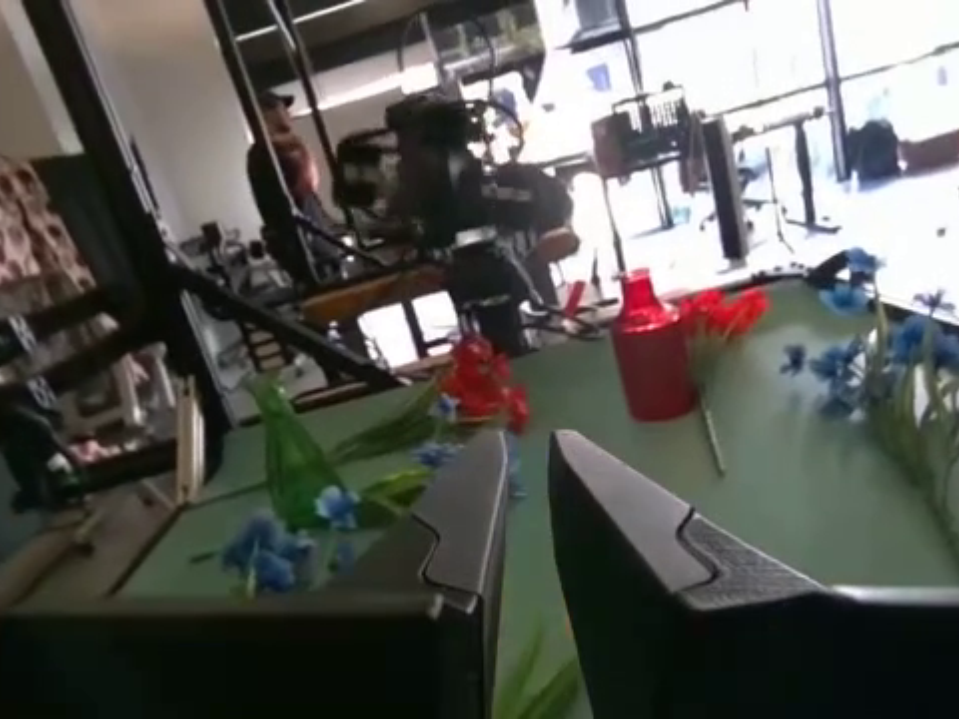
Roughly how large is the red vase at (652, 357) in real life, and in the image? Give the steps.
Real size ~ 12.8 cm
Endpoints: (632, 271), (666, 417)
Size in pixels = sqrt((666 - 632)**2 + (417 - 271)**2) = 150 px
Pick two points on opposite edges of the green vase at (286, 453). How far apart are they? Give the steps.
Real size ~ 4.6 cm
Endpoints: (265, 464), (315, 439)
Size in pixels = sqrt((315 - 265)**2 + (464 - 439)**2) = 56 px
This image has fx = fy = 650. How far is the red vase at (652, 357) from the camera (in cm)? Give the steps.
Depth = focal length * real size / size in pixels = 650 * 12.8 / 150 = 55.5 cm
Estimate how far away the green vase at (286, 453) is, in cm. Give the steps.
Depth = focal length * real size / size in pixels = 650 * 4.6 / 56 = 53.4 cm
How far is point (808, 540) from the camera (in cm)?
36.3
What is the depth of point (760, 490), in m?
0.419
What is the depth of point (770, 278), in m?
0.800
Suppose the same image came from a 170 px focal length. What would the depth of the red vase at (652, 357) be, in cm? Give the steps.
Depth = focal length * real size / size in pixels = 170 * 12.8 / 150 = 14.5 cm
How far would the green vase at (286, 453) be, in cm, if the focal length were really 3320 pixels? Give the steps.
Depth = focal length * real size / size in pixels = 3320 * 4.6 / 56 = 272.7 cm
